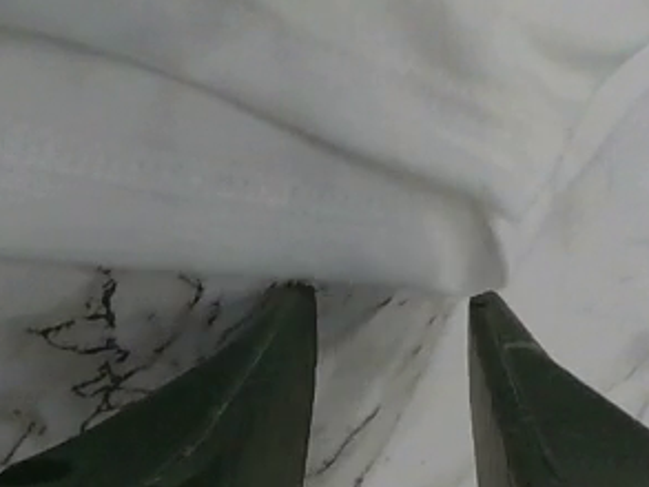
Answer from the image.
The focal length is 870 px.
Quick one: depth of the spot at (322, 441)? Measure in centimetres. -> Close to 17.2 centimetres.
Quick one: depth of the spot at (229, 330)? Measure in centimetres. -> Close to 15.1 centimetres.
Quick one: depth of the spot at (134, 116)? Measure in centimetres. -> Close to 12.7 centimetres.
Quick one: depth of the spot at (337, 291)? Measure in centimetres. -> Close to 15.7 centimetres.
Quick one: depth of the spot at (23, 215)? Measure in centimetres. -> Close to 12.7 centimetres.
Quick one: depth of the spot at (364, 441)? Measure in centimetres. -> Close to 17.7 centimetres.
